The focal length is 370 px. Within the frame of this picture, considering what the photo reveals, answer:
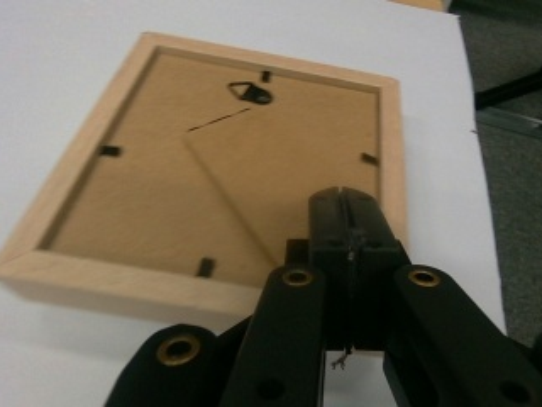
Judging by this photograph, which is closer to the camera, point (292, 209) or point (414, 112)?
point (292, 209)

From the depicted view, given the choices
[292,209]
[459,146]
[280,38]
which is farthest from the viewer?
[280,38]

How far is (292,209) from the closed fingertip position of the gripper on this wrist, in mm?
20

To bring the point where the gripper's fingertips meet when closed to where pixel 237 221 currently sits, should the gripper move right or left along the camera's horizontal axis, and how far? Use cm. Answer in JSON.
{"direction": "left", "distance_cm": 2.9}

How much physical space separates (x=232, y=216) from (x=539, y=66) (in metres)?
1.681

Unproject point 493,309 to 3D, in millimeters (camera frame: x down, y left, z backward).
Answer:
(43, -90, -141)

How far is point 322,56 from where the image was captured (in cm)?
22.5

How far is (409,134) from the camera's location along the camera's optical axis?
193mm

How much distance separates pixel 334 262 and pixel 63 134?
0.500 feet

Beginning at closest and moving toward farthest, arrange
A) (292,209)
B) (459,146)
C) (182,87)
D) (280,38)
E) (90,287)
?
(90,287), (292,209), (182,87), (459,146), (280,38)

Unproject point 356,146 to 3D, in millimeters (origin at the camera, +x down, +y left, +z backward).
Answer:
(-23, -35, -149)

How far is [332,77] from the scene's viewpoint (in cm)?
16.7

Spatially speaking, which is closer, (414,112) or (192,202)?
(192,202)

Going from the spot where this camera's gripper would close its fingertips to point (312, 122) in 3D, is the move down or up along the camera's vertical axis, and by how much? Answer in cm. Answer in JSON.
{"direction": "up", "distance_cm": 4.0}

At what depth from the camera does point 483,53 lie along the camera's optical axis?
1.336 m

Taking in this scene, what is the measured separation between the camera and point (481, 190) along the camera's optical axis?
17.4cm

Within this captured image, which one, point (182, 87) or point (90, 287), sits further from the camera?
point (182, 87)

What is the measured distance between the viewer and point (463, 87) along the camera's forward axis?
21.9 cm

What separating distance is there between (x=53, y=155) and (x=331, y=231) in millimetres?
141

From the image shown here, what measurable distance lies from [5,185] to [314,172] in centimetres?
12.6

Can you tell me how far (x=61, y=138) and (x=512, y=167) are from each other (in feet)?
3.894

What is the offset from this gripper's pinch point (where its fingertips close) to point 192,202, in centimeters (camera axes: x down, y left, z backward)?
(-0.7, 4.5, -1.7)

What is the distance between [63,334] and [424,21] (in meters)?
0.285

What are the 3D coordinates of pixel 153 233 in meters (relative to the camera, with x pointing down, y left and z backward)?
(0.009, 0.037, -0.121)

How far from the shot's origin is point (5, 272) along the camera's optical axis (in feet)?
0.353

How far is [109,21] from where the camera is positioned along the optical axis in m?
0.224

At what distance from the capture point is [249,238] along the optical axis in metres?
0.122
